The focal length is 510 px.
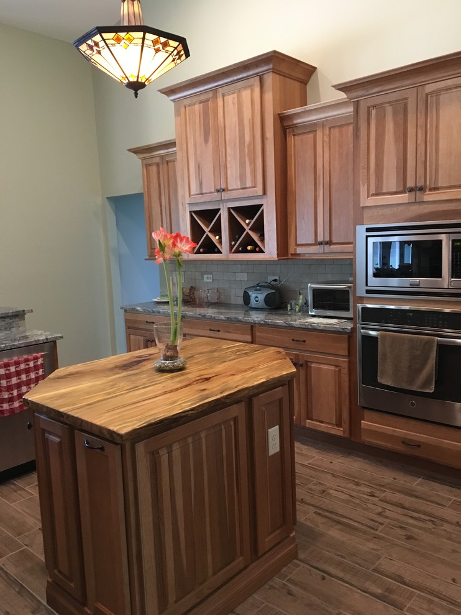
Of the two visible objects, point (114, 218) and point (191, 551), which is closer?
point (191, 551)

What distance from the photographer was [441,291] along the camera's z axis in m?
3.00

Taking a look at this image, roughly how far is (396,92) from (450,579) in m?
2.63

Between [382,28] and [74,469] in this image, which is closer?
[74,469]

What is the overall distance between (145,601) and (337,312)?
2.40 m

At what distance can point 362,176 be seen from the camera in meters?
3.25

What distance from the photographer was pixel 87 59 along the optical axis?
2.42 metres

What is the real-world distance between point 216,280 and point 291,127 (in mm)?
1719

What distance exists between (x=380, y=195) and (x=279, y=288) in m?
1.46

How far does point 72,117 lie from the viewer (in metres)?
5.65

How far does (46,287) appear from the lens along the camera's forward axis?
5516 mm

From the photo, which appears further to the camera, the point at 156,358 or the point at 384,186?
the point at 384,186

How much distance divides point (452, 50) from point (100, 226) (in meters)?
4.08

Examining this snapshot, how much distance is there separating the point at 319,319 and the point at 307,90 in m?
1.86

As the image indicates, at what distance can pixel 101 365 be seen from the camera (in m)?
2.48

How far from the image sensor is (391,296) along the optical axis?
3205 mm

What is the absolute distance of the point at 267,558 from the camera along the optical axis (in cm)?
232

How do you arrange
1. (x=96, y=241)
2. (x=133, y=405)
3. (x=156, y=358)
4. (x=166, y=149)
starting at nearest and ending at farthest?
(x=133, y=405)
(x=156, y=358)
(x=166, y=149)
(x=96, y=241)

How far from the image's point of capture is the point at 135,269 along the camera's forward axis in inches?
238

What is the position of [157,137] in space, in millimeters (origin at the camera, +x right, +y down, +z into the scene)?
(-755, -1757, 5266)

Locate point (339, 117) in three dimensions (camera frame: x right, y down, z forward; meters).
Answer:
(0.76, -1.33, 3.55)

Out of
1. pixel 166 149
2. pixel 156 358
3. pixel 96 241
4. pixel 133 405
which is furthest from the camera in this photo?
pixel 96 241

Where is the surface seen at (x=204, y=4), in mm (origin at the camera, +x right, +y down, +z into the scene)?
(-241, -2775, 4656)
